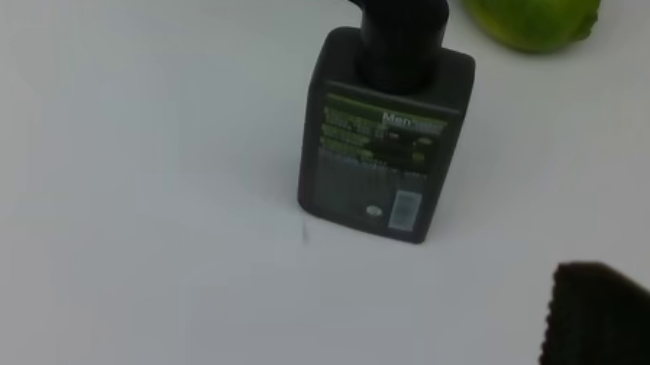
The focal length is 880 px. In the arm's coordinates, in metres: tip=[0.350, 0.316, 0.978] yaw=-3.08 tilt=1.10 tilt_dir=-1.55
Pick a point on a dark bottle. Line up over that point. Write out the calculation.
Dark bottle: at (387, 120)
Where the gripper would land: below the image
Offset right in the image ≈ 0.072 m
Offset up in the image ≈ 0.158 m
Image right, in the arm's axes = (cos(yaw), sin(yaw)) = (cos(-3.08), sin(-3.08)) = (-0.998, -0.062)
Image up, in the arm's axes = (-sin(yaw), cos(yaw)) = (0.062, -0.998)
Move = offset right * image right + offset up * image up = 0.072 * (-0.998, -0.062) + 0.158 * (0.062, -0.998) = (-0.062, -0.162) m
New position = tip + move = (0.350, 0.316) + (-0.062, -0.162) = (0.288, 0.154) m
Length of the move = sqrt((-0.062)^2 + (-0.162)^2) = 0.173 m
Lined up already (within 0.02 m)? 0.173 >= 0.02, so no
